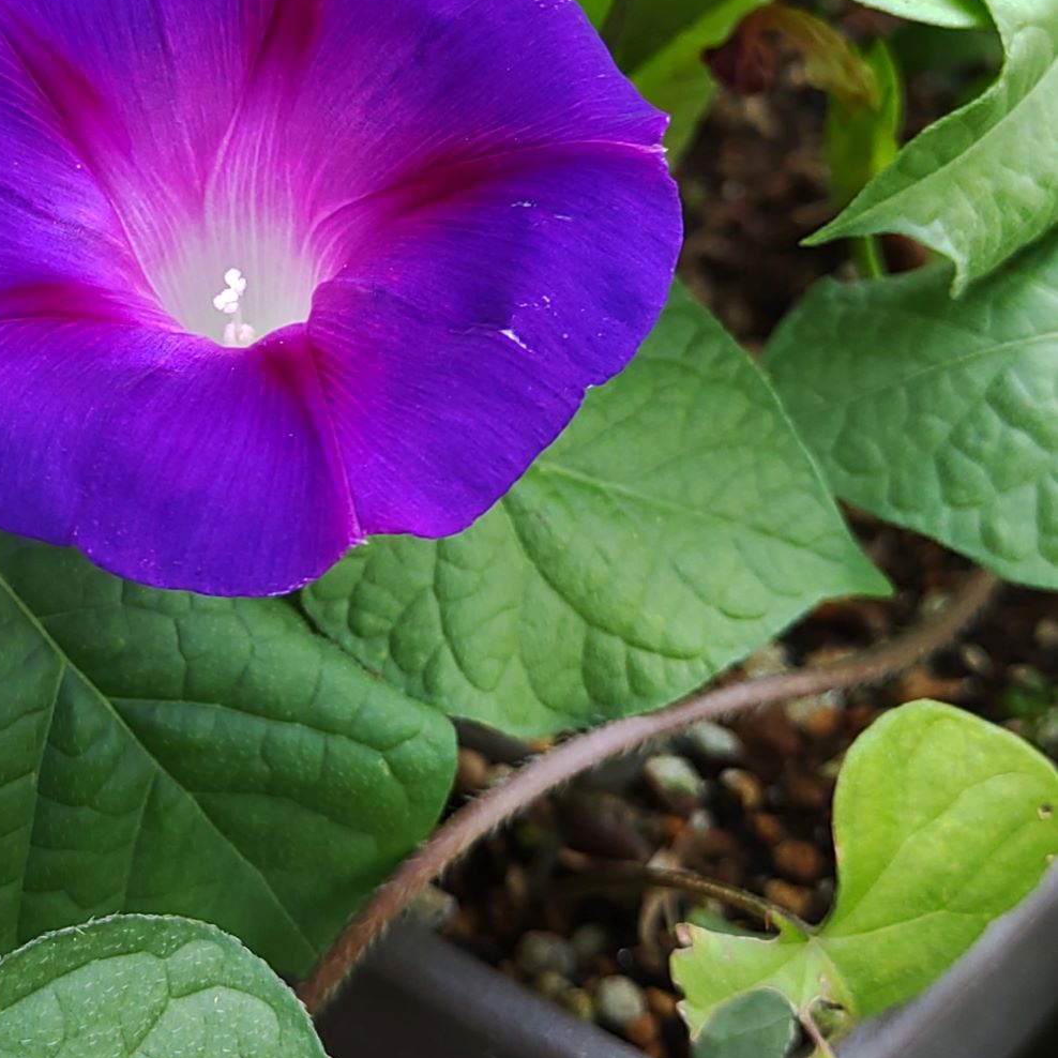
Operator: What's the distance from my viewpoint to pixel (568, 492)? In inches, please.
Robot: 9.3 inches
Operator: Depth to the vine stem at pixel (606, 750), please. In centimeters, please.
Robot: 24.2 centimeters
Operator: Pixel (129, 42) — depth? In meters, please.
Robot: 0.215 meters
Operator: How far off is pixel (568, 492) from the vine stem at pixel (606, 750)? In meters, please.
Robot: 0.027 meters
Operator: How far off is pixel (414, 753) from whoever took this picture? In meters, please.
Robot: 0.227 meters
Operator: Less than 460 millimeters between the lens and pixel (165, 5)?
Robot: yes
